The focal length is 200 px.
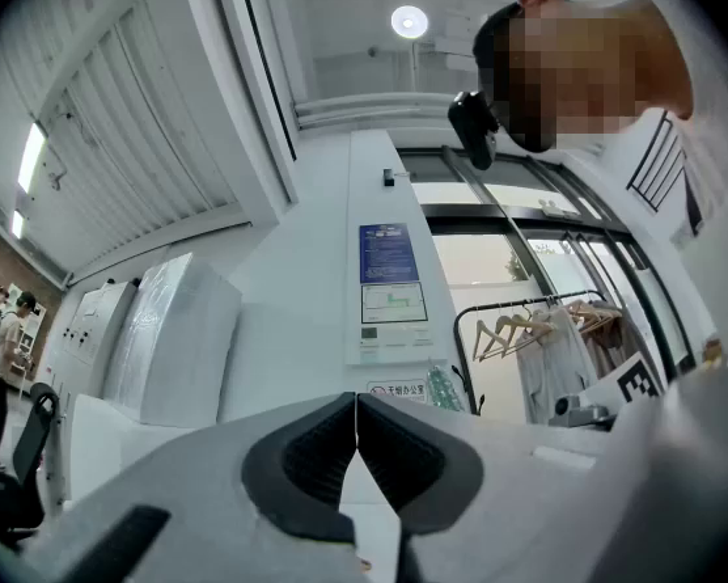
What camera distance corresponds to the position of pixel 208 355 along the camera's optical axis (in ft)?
2.201

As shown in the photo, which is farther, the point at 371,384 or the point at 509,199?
the point at 509,199

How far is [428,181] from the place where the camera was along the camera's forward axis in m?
2.533

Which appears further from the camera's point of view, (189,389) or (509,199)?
(509,199)

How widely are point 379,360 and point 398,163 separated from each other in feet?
6.261

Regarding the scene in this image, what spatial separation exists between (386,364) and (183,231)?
211.5 cm

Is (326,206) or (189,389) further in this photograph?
(326,206)

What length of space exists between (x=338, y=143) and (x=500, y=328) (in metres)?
2.864

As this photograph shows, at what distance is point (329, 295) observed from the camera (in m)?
1.023

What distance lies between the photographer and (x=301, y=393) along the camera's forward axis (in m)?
0.760

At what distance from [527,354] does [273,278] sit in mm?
1446

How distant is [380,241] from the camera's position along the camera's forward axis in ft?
3.824

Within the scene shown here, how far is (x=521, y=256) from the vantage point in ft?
4.865

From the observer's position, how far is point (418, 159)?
116.44 inches

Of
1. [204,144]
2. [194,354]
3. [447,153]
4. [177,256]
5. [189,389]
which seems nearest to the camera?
[189,389]

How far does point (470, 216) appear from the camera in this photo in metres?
1.661

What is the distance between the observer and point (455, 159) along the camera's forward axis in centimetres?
264.1

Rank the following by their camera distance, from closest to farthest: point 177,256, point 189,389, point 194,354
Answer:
point 189,389
point 194,354
point 177,256

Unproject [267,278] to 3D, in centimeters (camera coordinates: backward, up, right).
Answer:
(-111.9, 8.2, -58.1)

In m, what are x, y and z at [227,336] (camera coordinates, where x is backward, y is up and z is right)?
(-0.805, -0.210, -0.646)

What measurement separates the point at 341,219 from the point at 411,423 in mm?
1419

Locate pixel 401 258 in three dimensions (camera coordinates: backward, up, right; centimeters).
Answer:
(-107.9, 18.2, 20.6)

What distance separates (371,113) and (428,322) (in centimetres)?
335.1
